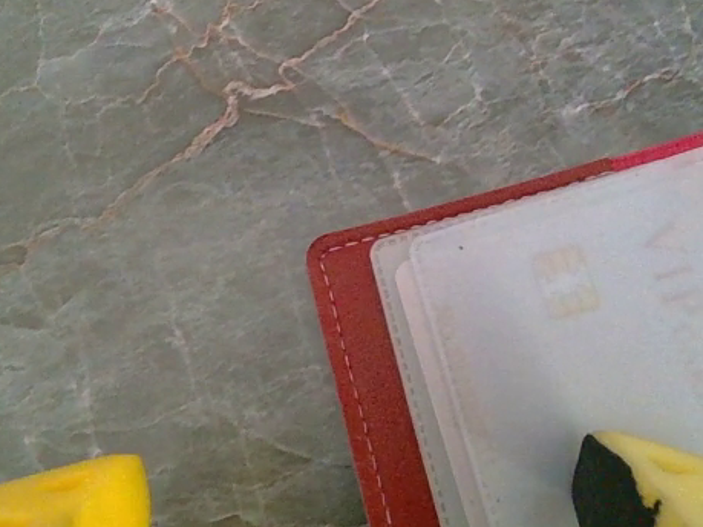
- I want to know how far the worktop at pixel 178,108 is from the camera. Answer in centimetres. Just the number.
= 12.5
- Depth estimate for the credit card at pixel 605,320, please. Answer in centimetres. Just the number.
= 10.0
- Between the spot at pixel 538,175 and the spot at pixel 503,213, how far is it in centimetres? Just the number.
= 1.3
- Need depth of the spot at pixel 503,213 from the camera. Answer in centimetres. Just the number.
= 10.6
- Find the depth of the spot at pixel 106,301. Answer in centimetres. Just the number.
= 12.1
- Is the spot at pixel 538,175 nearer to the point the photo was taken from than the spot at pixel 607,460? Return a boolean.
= False
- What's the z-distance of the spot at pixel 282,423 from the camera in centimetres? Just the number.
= 11.2
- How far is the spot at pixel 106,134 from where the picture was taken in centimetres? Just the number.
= 12.7
